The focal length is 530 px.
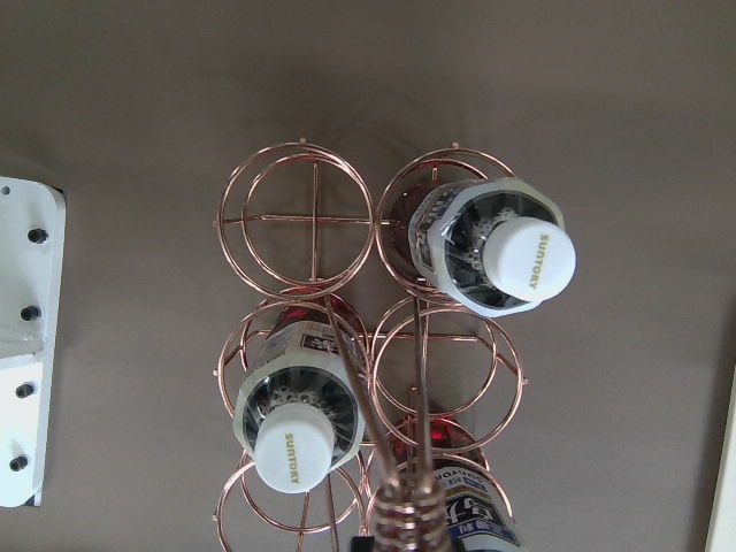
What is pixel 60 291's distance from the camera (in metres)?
0.411

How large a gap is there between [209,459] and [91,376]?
113mm

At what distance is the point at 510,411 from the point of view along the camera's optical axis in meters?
0.409

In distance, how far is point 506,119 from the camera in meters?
0.397

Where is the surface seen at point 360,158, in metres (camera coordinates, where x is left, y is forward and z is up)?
(0.006, 0.402, 0.091)

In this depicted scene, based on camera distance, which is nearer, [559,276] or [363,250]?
[559,276]

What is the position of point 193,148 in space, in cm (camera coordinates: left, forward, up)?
(13.1, 40.2, 9.8)

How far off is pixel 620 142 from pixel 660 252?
0.089 metres

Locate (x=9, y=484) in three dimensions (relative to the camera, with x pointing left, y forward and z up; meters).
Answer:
(0.276, 0.408, -0.158)

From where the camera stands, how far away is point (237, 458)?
0.426m

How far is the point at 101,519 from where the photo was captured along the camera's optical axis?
1.412ft

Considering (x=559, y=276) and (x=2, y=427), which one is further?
(x=2, y=427)

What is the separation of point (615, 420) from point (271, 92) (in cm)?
36.6

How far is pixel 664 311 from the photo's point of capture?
1.349 feet

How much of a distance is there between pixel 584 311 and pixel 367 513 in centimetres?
23.4

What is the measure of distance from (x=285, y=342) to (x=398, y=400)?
0.544ft

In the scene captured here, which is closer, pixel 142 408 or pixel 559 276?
pixel 559 276

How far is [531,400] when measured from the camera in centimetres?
42.0

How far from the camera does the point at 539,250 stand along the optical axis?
0.640 ft

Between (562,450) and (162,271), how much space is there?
343mm

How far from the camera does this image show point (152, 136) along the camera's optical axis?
15.79 inches

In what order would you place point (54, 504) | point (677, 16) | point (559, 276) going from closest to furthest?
point (559, 276), point (677, 16), point (54, 504)

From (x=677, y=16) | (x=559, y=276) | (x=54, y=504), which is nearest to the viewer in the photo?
(x=559, y=276)
